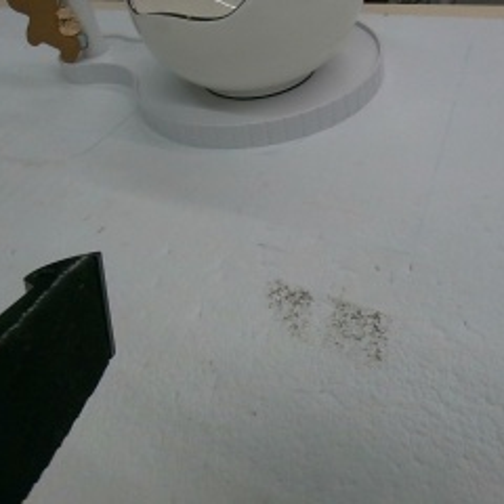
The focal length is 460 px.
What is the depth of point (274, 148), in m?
0.258
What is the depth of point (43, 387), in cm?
6.8
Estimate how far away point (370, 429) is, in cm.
14.4
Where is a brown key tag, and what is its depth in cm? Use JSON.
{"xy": [53, 26], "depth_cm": 32.9}
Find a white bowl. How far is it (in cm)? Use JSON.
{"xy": [244, 47], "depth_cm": 22.5}
